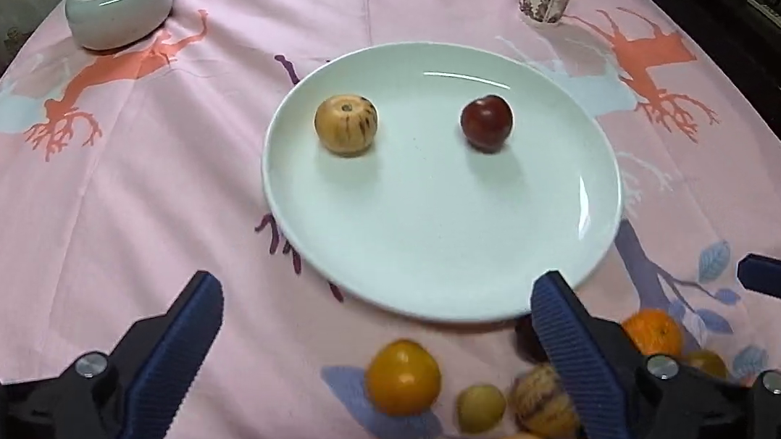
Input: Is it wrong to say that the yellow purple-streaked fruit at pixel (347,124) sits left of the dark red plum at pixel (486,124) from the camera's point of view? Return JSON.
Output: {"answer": "no"}
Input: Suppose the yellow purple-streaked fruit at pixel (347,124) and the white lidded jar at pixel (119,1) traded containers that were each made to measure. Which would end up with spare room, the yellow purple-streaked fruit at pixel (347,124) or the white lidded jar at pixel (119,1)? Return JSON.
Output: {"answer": "the yellow purple-streaked fruit"}
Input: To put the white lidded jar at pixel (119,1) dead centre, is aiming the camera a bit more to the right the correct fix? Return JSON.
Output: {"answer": "no"}
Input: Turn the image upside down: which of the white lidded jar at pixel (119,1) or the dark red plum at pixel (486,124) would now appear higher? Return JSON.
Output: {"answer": "the dark red plum"}
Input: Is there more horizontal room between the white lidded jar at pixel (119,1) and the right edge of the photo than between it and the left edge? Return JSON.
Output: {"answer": "yes"}
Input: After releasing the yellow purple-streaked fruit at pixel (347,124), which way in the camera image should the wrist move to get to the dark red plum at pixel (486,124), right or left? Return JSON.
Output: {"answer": "right"}
